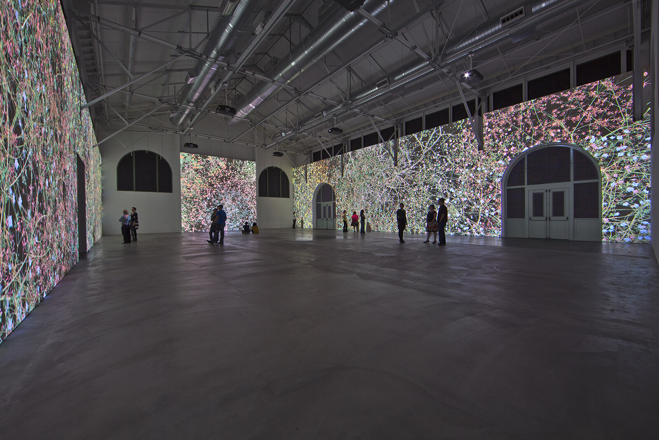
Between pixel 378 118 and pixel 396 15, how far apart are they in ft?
18.5

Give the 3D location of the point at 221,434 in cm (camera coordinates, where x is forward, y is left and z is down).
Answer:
(124, 45, 90)

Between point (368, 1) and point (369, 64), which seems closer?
point (368, 1)

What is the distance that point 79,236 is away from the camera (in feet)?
23.2

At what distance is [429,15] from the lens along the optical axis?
9.09 m

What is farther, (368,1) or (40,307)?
(368,1)

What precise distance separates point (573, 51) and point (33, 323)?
1434cm

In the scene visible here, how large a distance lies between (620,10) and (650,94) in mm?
2574

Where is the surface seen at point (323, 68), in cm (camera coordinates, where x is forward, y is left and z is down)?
(1262, 27, -650)

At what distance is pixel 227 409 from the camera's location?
55.4 inches

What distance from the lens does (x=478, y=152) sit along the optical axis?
11922 millimetres

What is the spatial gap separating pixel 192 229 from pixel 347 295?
16994 millimetres

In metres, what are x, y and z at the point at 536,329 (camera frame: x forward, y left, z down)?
(2.33, -1.64, 0.86)

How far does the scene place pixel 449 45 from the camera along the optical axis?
29.1 feet

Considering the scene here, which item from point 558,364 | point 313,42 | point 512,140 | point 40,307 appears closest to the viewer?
point 558,364

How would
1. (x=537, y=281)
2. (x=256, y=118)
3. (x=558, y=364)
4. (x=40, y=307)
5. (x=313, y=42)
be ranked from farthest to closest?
(x=256, y=118) → (x=313, y=42) → (x=537, y=281) → (x=40, y=307) → (x=558, y=364)

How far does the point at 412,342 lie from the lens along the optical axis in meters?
2.12

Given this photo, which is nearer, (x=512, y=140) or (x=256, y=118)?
(x=512, y=140)

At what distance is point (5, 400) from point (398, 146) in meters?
15.4

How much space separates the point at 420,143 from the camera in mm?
14055

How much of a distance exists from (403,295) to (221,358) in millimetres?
2079

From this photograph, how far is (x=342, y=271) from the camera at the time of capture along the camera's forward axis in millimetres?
4742

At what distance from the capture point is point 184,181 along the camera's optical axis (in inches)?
701
